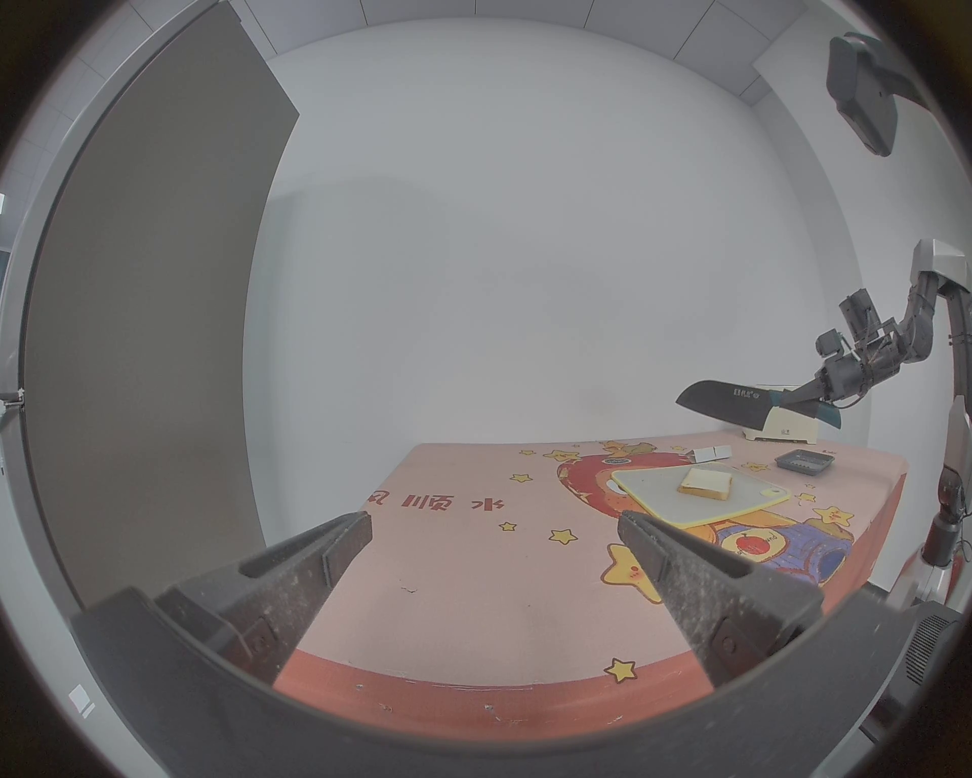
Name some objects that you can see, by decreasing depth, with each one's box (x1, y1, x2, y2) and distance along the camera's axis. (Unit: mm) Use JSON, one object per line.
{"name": "white cutting board", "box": [612, 463, 791, 528], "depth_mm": 347}
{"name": "bread slice", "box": [677, 468, 733, 500], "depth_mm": 323}

